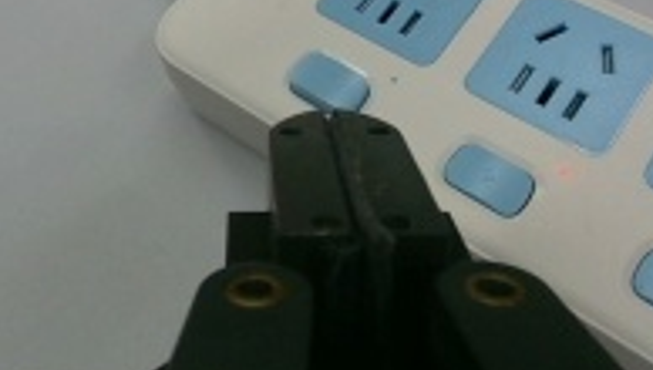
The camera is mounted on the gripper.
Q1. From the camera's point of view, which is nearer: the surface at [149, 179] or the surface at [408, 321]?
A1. surface at [408, 321]

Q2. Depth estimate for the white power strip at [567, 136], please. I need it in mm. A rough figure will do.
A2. 161

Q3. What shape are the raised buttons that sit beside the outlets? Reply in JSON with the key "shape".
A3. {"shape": "rounded rectangle"}

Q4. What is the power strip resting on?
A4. A plain grey surface

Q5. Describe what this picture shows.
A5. A closed black gripper is held in front of a white power strip with blue switches and blue socket panels, on a plain grey surface.

